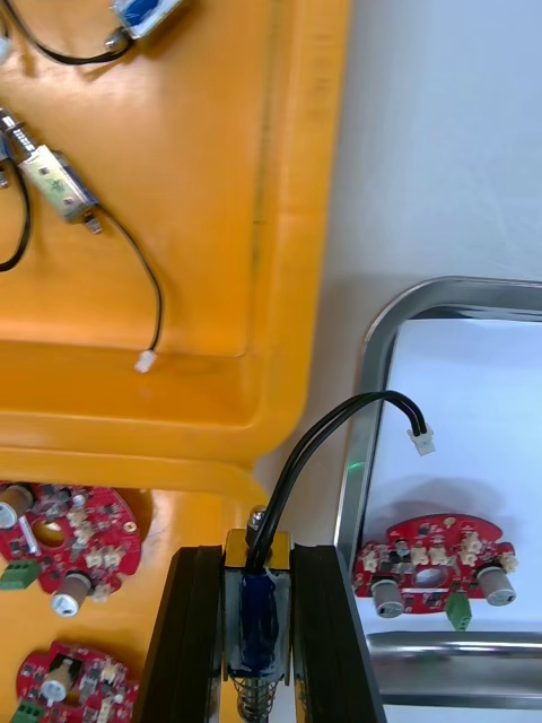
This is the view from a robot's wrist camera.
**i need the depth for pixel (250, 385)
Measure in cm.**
Approximately 18.9 cm.

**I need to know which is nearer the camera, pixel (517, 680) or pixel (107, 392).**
Pixel (107, 392) is the nearer one.

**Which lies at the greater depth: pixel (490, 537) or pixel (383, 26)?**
Pixel (490, 537) is deeper.

